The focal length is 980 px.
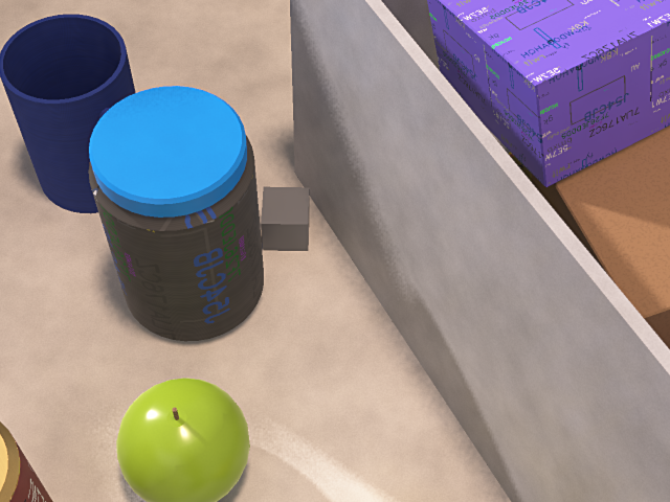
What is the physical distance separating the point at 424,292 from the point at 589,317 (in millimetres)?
166

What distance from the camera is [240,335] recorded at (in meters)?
0.614

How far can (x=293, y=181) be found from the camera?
0.685 meters

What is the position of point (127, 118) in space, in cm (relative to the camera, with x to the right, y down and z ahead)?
(-11.1, -7.1, 52.6)

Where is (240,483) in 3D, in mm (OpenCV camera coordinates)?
(-54, 132, 559)

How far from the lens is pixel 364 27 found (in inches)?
18.90

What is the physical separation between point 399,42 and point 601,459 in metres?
0.208

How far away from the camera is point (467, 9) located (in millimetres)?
482

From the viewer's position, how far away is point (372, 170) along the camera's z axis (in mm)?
549

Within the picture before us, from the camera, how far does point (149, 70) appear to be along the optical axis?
0.744 m

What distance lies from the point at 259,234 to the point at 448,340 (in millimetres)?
128

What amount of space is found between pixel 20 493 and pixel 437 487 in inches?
9.18

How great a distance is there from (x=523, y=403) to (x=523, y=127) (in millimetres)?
135

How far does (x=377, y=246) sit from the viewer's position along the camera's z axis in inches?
23.26

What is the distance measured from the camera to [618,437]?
1.345ft

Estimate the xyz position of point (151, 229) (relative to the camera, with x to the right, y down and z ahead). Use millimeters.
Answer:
(-95, -11, 510)

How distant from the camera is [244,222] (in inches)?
21.33
